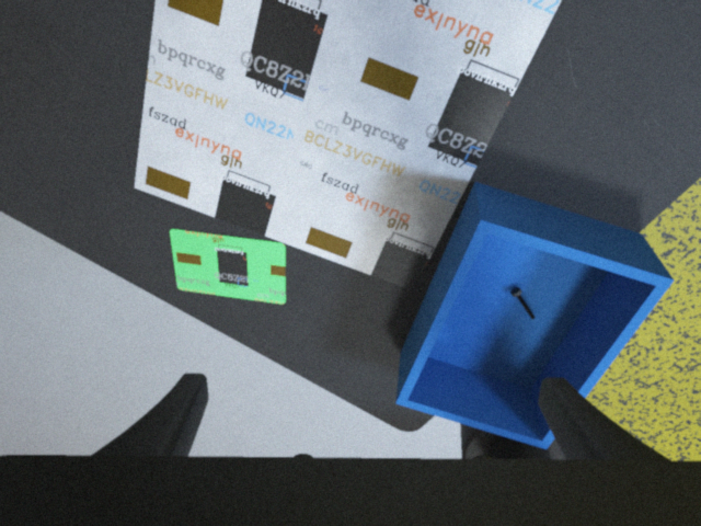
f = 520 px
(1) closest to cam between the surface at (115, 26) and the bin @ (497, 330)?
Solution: surface at (115, 26)
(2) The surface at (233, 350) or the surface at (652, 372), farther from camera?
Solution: surface at (233, 350)
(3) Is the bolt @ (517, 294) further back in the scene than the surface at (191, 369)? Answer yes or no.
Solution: No
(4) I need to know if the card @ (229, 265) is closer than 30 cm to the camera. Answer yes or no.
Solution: No
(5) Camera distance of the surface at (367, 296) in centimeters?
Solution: 38.4
